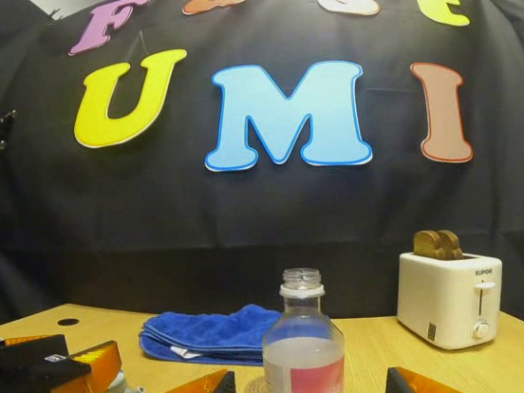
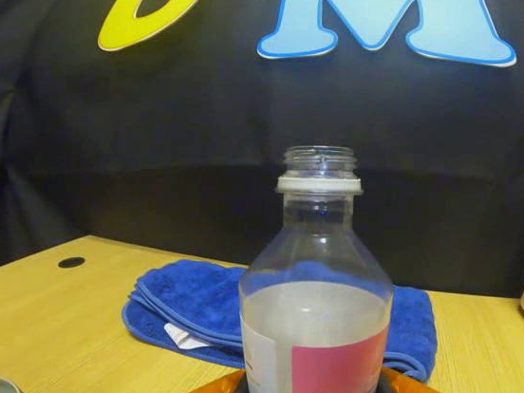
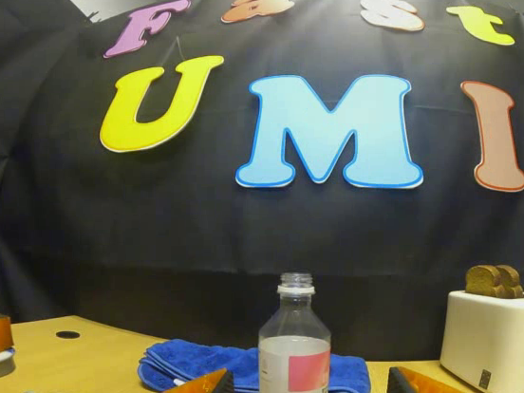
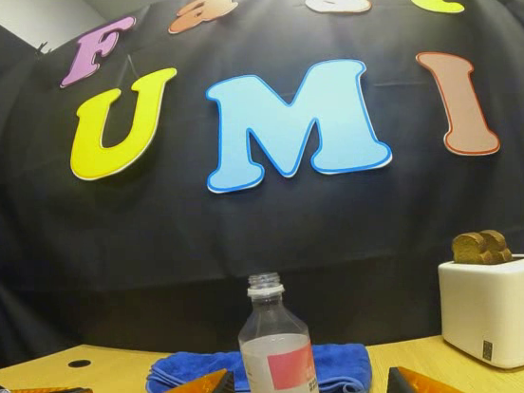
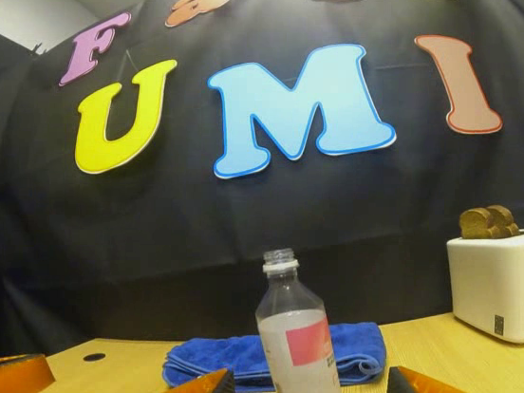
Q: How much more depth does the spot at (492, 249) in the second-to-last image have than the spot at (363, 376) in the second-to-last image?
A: 6 cm
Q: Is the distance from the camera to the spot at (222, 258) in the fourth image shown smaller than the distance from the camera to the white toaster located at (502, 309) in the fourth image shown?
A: no
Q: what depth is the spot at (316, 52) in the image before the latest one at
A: 64 cm
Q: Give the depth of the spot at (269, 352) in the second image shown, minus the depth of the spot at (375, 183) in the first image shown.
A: -52 cm
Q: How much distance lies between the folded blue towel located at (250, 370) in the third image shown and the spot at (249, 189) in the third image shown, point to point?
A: 36 cm
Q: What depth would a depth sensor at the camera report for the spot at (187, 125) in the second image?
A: 47 cm
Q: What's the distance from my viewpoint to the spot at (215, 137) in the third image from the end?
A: 63 cm
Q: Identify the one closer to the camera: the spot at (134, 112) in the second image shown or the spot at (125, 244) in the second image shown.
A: the spot at (134, 112) in the second image shown
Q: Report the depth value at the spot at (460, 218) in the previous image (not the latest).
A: 47 cm
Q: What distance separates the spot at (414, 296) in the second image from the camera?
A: 25 cm
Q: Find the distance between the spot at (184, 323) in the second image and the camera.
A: 26 cm
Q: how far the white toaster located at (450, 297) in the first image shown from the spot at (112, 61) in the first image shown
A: 103 cm
